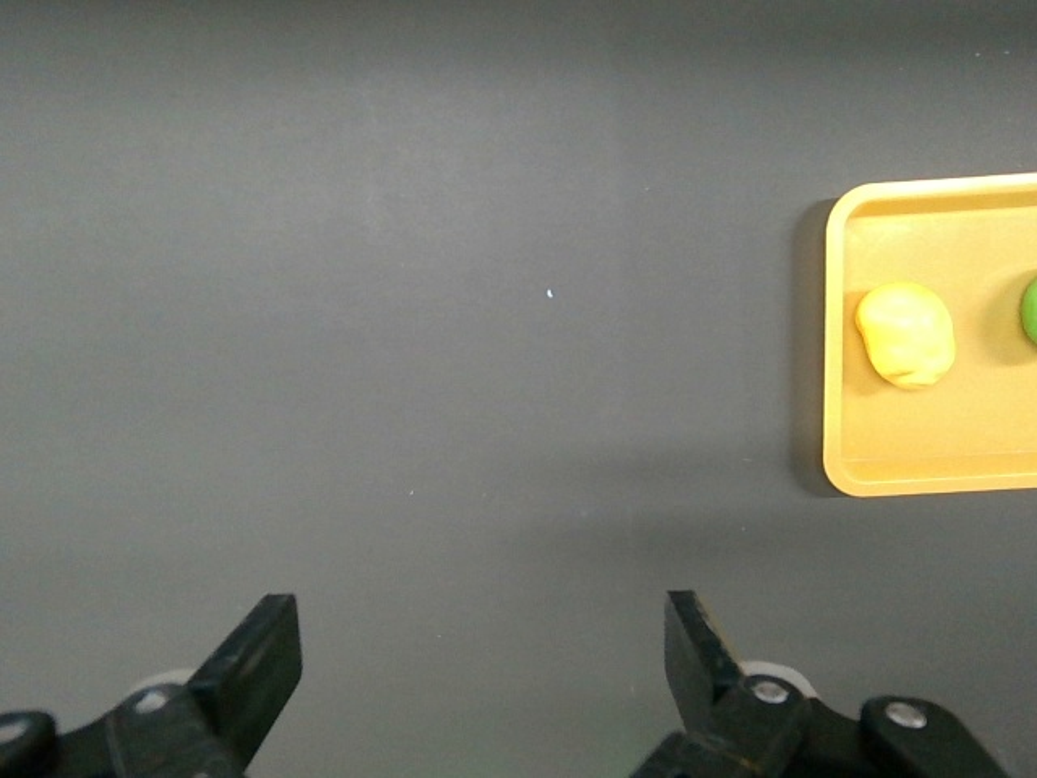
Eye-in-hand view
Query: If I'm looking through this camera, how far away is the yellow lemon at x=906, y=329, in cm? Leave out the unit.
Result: 50.5
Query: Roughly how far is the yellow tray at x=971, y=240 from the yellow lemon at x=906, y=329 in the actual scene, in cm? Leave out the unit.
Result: 11.2
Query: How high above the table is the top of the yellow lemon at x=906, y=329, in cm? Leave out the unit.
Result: 5.0
